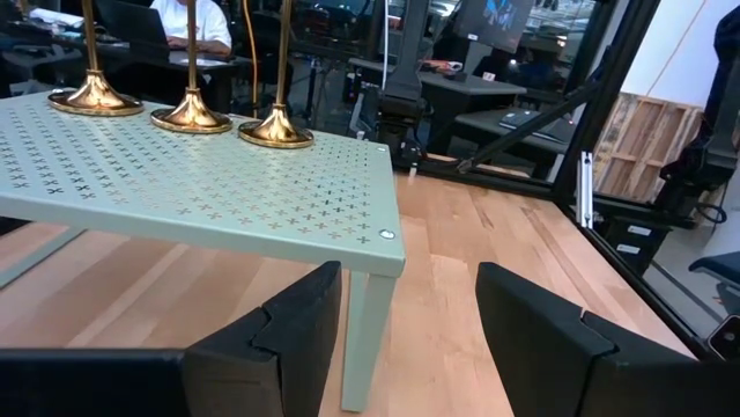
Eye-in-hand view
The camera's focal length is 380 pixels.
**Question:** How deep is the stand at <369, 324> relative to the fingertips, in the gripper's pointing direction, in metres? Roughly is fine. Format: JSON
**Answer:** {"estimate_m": 0.09}

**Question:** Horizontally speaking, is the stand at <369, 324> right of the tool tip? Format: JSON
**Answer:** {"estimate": false}

